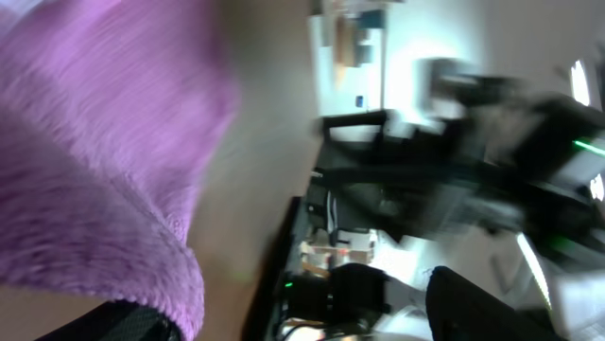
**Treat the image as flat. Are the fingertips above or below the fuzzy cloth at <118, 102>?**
below

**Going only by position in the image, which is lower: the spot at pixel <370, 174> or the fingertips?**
the fingertips

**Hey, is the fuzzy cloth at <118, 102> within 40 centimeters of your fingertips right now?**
yep

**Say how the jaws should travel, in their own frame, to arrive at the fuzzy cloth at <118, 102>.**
left 11.4 centimeters, up 2.7 centimeters, forward 11.7 centimeters

